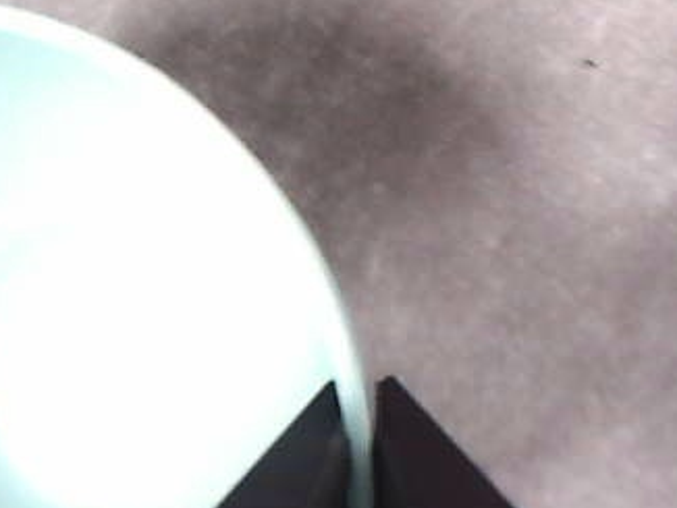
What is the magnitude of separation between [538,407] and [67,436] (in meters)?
0.085

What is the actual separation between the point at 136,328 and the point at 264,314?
0.083 feet

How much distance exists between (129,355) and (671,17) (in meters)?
0.114

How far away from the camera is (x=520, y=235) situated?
0.170m

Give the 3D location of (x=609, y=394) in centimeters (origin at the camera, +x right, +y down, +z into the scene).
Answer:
(4.8, 2.5, 16.6)

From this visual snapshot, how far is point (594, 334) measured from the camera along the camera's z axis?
0.547 ft

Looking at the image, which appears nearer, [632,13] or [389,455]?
[389,455]

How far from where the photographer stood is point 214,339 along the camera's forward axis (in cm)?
16.6

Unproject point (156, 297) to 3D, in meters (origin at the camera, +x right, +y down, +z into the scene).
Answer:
(-0.032, 0.008, 0.168)

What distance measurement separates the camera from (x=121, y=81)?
12.2cm

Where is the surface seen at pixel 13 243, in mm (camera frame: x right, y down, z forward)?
(-58, -2, 170)

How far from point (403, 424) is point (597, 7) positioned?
0.095m

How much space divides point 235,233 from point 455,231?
4.1 cm

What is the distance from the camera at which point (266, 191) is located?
10.8 cm

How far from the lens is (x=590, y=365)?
0.548 feet

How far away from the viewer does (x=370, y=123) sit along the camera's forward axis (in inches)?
6.92

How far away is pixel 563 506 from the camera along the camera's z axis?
6.62 inches

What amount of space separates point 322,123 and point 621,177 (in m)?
0.056

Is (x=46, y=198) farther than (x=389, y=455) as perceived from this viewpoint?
Yes

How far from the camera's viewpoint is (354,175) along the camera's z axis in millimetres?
176

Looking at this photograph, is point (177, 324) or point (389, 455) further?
point (177, 324)
